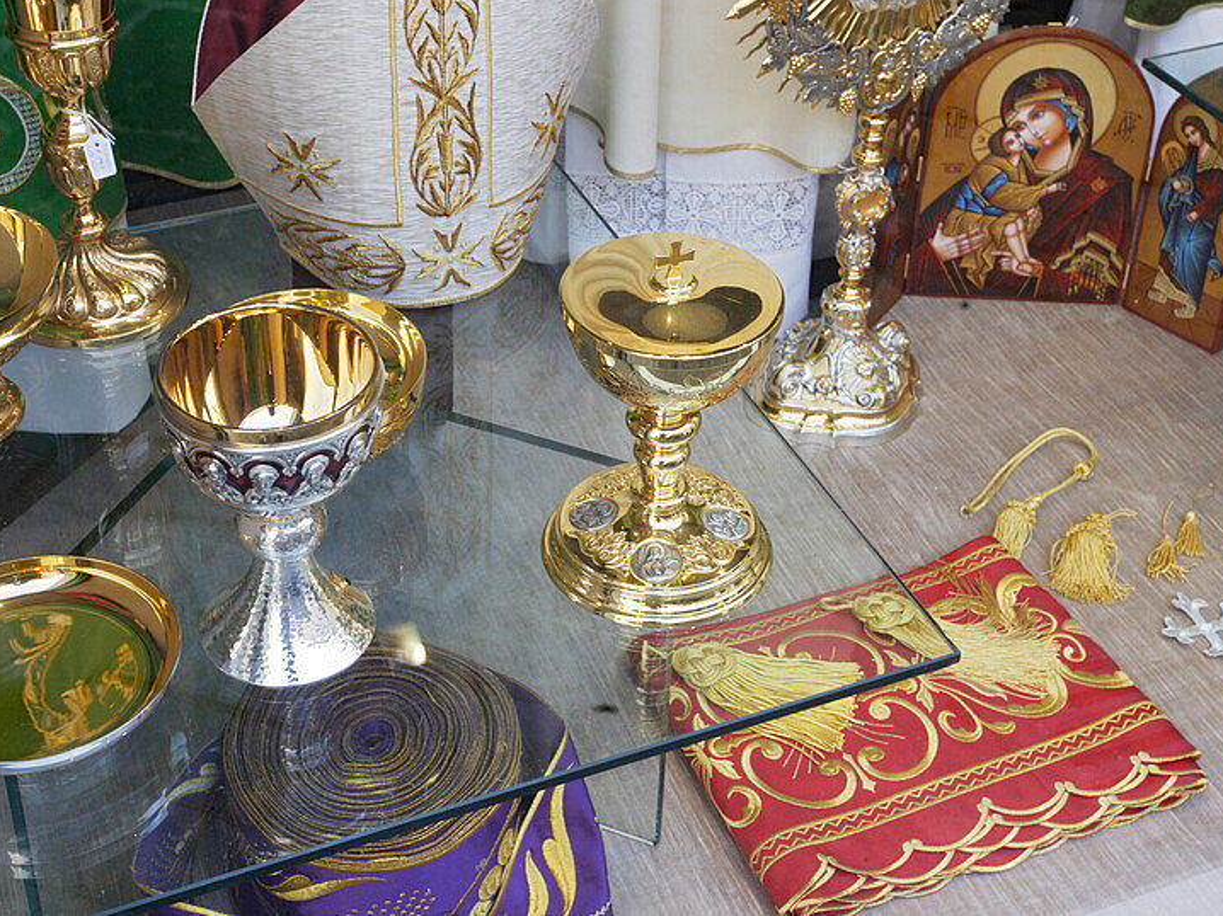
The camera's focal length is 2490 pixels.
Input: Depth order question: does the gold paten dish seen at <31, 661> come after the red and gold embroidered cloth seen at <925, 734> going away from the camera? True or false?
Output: false
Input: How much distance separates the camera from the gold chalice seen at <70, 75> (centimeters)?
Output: about 130.3 centimeters
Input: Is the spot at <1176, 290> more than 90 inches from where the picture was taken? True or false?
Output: false
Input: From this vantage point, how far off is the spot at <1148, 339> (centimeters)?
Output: about 177.8 centimeters
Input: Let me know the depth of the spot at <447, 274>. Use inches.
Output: about 53.4 inches
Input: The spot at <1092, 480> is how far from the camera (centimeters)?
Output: about 164.6 centimeters
